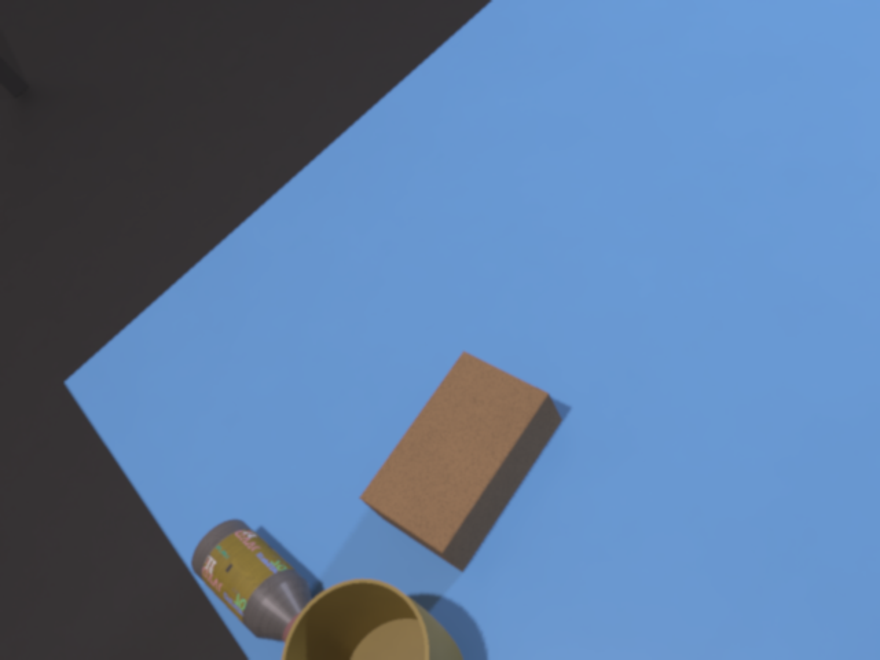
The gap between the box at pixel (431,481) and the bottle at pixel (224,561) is 7.0 centimetres.
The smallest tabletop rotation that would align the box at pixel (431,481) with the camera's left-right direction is 53 deg.
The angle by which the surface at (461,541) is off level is 90 deg.
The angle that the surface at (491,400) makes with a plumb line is 90 deg.
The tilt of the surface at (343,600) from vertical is 0 deg.
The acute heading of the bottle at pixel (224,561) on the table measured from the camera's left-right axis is 42 deg.
